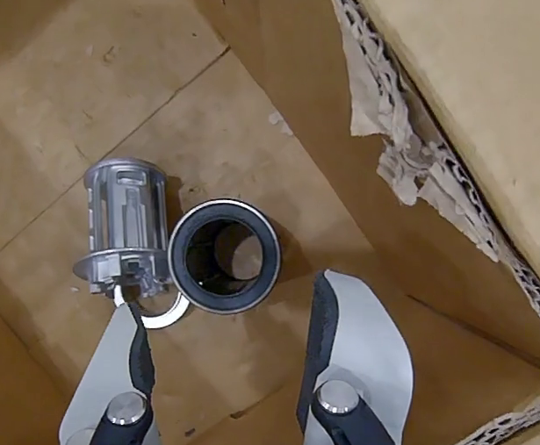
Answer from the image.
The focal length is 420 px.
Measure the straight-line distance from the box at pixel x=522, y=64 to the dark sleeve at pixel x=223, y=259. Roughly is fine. Best guess: 7 inches.
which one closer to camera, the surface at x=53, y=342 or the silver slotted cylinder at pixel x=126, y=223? The silver slotted cylinder at pixel x=126, y=223 is closer.
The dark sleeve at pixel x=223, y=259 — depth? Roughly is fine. Depth: 10 inches.
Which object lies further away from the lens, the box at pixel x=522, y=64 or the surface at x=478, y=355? I'd go with the surface at x=478, y=355.
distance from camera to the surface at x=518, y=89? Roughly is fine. The camera is 4 inches from the surface at x=518, y=89.
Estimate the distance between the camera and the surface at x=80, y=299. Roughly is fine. Its depth is about 10 inches.
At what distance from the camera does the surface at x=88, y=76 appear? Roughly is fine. Its depth is about 10 inches.
